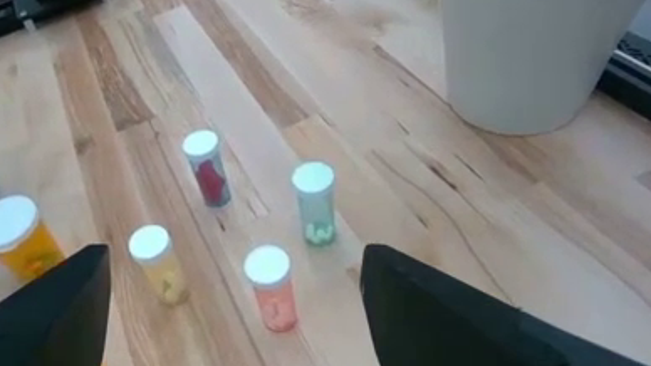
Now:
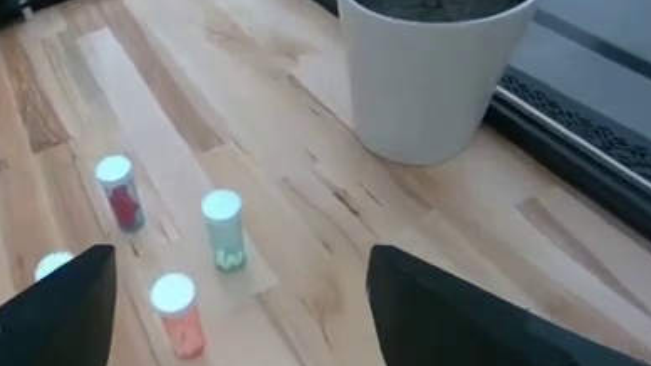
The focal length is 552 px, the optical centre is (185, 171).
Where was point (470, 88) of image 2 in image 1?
[583, 50]
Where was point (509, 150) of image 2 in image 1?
[627, 117]
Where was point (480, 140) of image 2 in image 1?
[595, 108]
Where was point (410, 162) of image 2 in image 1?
[512, 132]
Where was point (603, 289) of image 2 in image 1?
out of view
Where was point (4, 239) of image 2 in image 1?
[93, 214]
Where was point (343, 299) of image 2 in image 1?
hidden
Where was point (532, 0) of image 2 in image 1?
out of view
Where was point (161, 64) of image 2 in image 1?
[241, 39]
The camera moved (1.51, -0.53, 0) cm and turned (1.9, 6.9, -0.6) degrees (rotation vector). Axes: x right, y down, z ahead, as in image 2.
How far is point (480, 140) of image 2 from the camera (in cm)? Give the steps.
Same point in image 1: (595, 108)
Lens distortion: small
With the camera's turn undone = (595, 108) rotated by (-1.9, -6.9, 0.6) degrees = (499, 134)
Shift in x = 499 - 480 = 19 px
Pixels from centre = 499 - 185 = 314 px
Depth = (focal length × move right - pixels from centre × move ahead) / shift = (552 × 1.51 - 314 × 0) / 19 = (833.52 - 0) / 19 = 833.52 / 19 = 43.9 cm
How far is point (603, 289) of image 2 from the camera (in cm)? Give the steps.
Same point in image 1: out of view, so can't triangulate
Depth ≈ 34.3 cm
